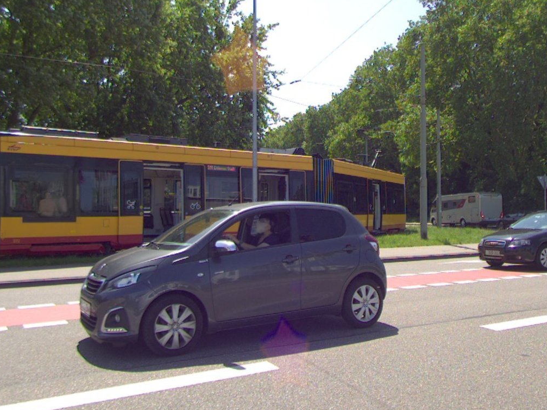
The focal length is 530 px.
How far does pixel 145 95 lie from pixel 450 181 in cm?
3866

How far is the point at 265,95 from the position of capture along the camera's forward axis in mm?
44007

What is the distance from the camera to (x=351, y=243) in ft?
20.6

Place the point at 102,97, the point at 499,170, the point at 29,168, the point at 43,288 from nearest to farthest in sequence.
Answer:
1. the point at 43,288
2. the point at 29,168
3. the point at 102,97
4. the point at 499,170

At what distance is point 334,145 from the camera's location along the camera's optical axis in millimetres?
71267

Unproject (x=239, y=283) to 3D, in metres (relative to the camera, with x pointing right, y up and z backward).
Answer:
(-0.34, -0.77, -5.43)

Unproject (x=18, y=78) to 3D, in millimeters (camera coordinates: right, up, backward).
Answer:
(-11583, 5531, -24534)

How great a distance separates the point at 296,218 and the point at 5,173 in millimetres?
10427

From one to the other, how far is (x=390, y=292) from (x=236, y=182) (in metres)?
11.7

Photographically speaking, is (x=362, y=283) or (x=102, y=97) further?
(x=102, y=97)

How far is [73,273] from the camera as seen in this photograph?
11657mm

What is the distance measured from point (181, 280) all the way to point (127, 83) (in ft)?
92.3

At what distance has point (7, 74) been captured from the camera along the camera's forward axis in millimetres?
27512

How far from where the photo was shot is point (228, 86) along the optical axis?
1477 inches

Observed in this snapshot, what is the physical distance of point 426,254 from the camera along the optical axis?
16.8 metres

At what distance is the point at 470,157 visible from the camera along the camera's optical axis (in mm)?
51496

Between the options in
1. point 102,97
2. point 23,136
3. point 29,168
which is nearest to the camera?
point 23,136

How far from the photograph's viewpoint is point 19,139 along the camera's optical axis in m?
14.0

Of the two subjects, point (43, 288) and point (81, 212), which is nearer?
point (43, 288)

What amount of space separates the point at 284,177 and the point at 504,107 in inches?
1450

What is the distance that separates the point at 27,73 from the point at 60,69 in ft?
15.5

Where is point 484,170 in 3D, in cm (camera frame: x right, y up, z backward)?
(2020, 319, -5074)
